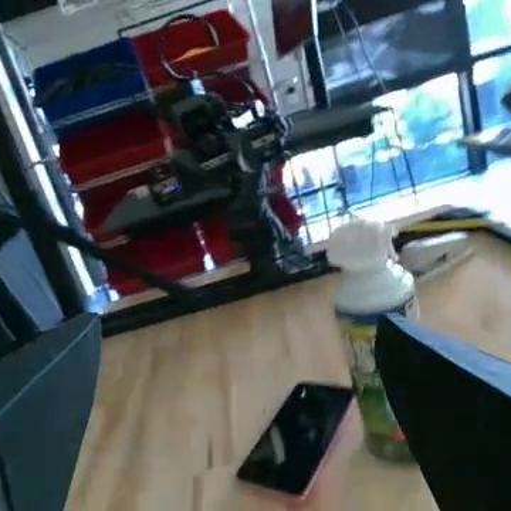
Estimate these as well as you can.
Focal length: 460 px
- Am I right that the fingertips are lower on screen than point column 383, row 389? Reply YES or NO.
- NO
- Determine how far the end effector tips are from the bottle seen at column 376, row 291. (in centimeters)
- around 26.7 centimeters
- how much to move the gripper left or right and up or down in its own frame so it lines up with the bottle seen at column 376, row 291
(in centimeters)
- right 11.9 centimeters; down 9.1 centimeters
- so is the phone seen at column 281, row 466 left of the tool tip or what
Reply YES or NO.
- NO
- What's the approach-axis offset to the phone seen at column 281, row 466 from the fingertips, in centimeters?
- around 23.4 centimeters
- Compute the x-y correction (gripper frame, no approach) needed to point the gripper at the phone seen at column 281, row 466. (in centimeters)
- right 6.1 centimeters; down 27.6 centimeters
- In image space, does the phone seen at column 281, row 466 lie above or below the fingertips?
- below
